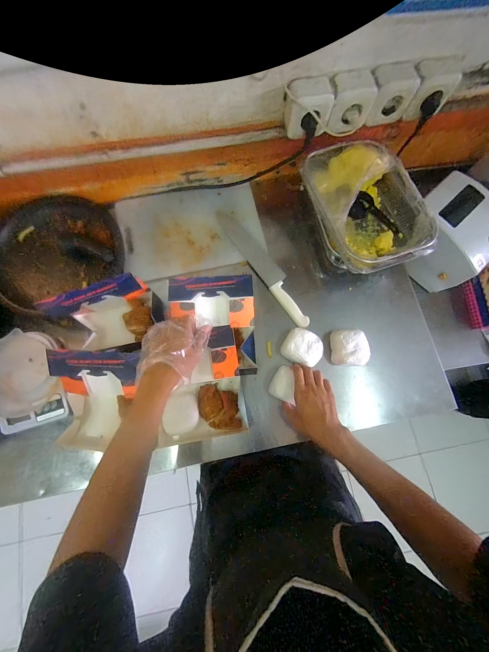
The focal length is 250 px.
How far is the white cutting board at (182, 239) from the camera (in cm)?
64.2
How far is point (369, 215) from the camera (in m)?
0.53
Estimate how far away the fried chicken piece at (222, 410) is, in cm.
53.8
